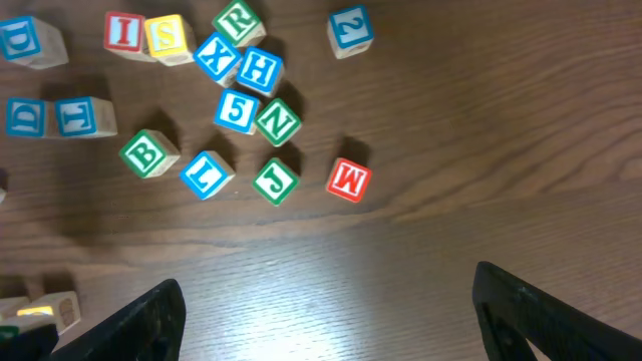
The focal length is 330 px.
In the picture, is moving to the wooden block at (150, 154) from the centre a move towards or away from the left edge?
Towards.
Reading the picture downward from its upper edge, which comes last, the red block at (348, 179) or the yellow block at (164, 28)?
The red block.
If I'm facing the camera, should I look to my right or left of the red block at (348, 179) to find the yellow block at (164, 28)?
Right.
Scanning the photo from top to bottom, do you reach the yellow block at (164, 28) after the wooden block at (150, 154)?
No.
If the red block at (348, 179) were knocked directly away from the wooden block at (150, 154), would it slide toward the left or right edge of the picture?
Right.
